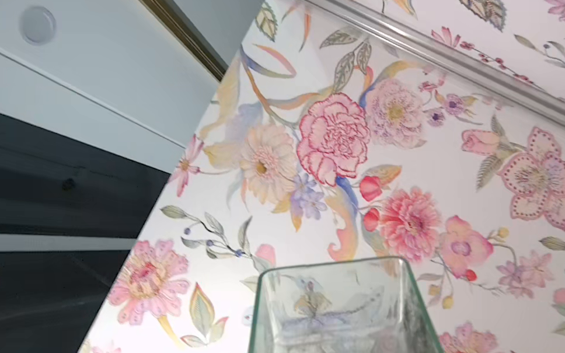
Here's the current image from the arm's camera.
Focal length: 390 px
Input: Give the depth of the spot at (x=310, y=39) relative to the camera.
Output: 0.837m
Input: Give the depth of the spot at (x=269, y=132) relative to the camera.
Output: 0.826m
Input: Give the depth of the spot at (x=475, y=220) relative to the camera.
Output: 0.694m
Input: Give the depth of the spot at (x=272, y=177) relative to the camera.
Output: 0.808m
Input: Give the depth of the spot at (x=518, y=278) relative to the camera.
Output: 0.658m
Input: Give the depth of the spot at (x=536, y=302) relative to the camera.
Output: 0.643m
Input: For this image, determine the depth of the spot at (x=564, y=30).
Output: 0.508m
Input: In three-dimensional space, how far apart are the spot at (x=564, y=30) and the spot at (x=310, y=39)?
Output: 0.476m
